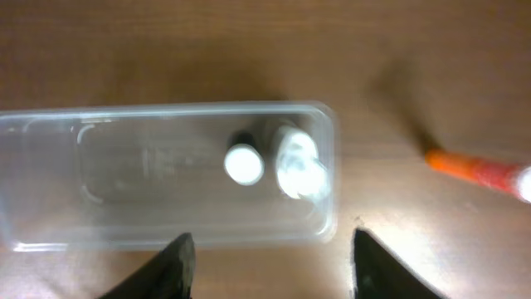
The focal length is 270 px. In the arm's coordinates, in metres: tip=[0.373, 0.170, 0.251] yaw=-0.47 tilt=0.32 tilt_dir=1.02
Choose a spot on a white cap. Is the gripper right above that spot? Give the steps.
White cap: at (244, 162)
Where the gripper would land: (259, 170)
Error right in the picture: about -0.013 m
Error up in the picture: about 0.008 m
Picture right, in the arm's axes = (cos(yaw), sin(yaw)) = (cos(-0.47), sin(-0.47)) = (0.892, -0.453)
Picture up, in the arm's axes = (-sin(yaw), cos(yaw)) = (0.453, 0.892)
Move = error right * picture right + error up * picture up = -0.013 * (0.892, -0.453) + 0.008 * (0.453, 0.892) = (-0.008, 0.013) m
Target = tip + move = (0.373, 0.170) + (-0.008, 0.013) = (0.365, 0.183) m
Distance to move = sqrt((-0.008)^2 + 0.013^2) = 0.015 m
Lined up (within 0.02 m)? 0.015 < 0.02, so yes
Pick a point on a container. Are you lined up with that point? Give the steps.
Container: at (117, 183)
Where the gripper would land: (259, 170)
Error right in the picture: about -0.186 m
Error up in the picture: about -0.038 m
Picture right, in the arm's axes = (cos(yaw), sin(yaw)) = (cos(-0.47), sin(-0.47)) = (0.892, -0.453)
Picture up, in the arm's axes = (-sin(yaw), cos(yaw)) = (0.453, 0.892)
Move = error right * picture right + error up * picture up = -0.186 * (0.892, -0.453) + (-0.038) * (0.453, 0.892) = (-0.183, 0.050) m
Target = tip + move = (0.373, 0.170) + (-0.183, 0.050) = (0.190, 0.220) m
Distance to move = sqrt((-0.183)^2 + 0.050^2) = 0.190 m
Lined up (within 0.02 m)? 0.190 >= 0.02, so no
